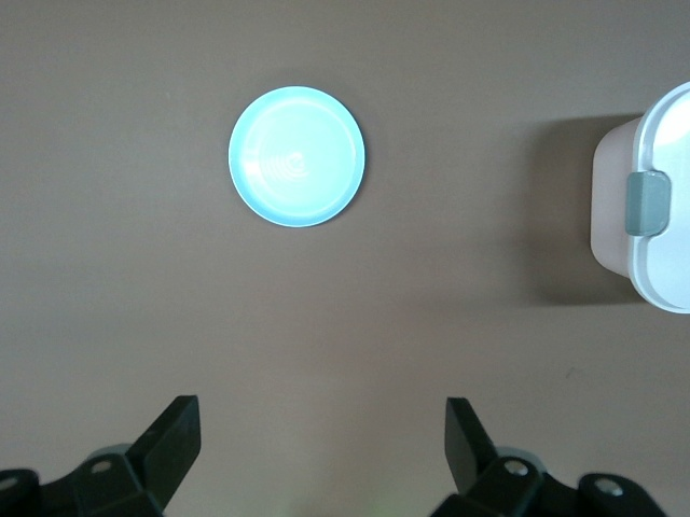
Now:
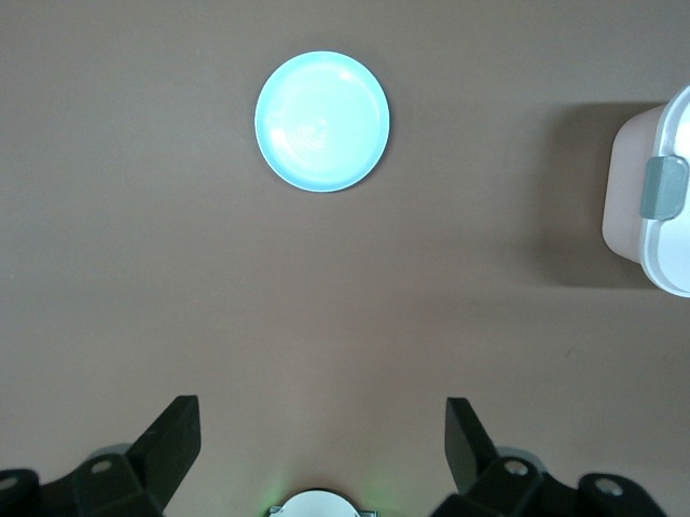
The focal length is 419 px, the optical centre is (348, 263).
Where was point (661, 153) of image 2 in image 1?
[640, 167]
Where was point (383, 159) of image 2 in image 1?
[361, 189]
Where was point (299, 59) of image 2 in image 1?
[270, 96]
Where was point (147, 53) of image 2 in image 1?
[117, 99]
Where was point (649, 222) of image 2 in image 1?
[635, 238]
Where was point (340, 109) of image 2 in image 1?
[314, 142]
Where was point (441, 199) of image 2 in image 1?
[424, 225]
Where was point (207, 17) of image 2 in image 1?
[175, 61]
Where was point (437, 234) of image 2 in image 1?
[422, 261]
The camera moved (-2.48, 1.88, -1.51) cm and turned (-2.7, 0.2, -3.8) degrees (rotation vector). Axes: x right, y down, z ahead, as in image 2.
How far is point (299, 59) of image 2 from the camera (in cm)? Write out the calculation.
In image 1: (270, 96)
Lens distortion: small
Without the rotation = (270, 96) rotated by (2.7, -0.2, 3.8) degrees = (279, 68)
Disparity in x = 279 − 299 = -20 px
Pixels from centre = 279 − 348 = -69 px
Depth = (focal length × move right − pixels from centre × move ahead) / disparity = (419 × (-2.48) − (-69) × (-1.51)) / (-20) = (-1039.12 − 104.19) / (-20) = -1143.31 / (-20) = 57.2 cm
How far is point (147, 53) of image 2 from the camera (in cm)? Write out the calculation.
In image 1: (117, 99)
Lens distortion: small
Without the rotation = (117, 99) rotated by (2.7, -0.2, 3.8) degrees = (123, 60)
Disparity in x = 123 − 147 = -24 px
Pixels from centre = 123 − 348 = -225 px
Depth = (focal length × move right − pixels from centre × move ahead) / disparity = (419 × (-2.48) − (-225) × (-1.51)) / (-24) = (-1039.12 − 339.75) / (-24) = -1378.87 / (-24) = 57.5 cm
